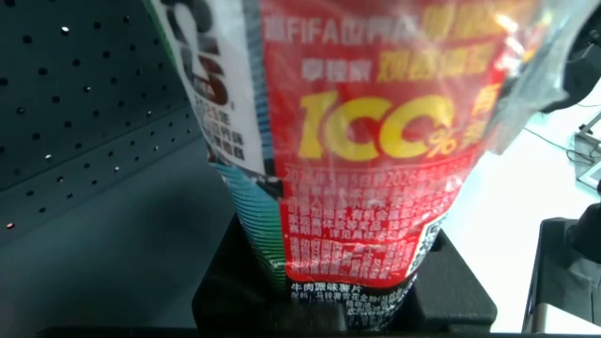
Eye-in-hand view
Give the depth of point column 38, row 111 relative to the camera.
about 24.0 cm

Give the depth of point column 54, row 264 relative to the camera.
about 25.5 cm

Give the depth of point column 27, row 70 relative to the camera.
about 22.3 cm

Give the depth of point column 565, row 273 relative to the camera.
about 47.2 cm

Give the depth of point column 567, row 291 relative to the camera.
about 44.9 cm

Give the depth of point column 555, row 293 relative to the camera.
about 44.3 cm

